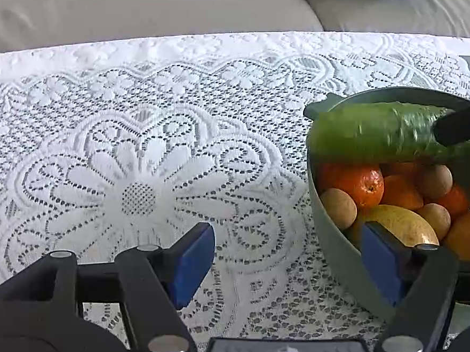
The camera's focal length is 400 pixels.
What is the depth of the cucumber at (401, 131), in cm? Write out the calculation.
Actual span ≈ 3.7 cm
Opposite edges: (401, 103), (402, 161)
Span in pixels = √((402 - 401)² + (161 - 103)²) = 58 px
Depth = focal length · actual span / span in pixels = 400 · 3.7 / 58 = 25.5 cm
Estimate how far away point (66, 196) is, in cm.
28.2
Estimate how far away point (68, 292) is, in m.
0.070
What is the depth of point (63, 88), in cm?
39.3
